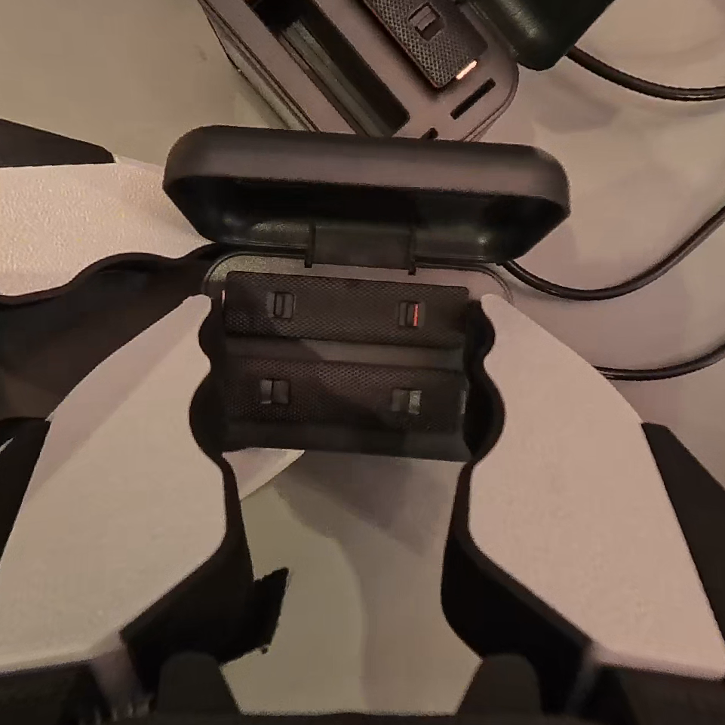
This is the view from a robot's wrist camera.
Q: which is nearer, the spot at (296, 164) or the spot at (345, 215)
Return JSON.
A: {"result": "spot at (296, 164)"}
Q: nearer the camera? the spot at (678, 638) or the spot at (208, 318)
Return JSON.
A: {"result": "spot at (678, 638)"}
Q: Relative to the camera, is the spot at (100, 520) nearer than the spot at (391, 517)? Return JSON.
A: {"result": true}
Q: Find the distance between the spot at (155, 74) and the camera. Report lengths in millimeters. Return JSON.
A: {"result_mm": 186}
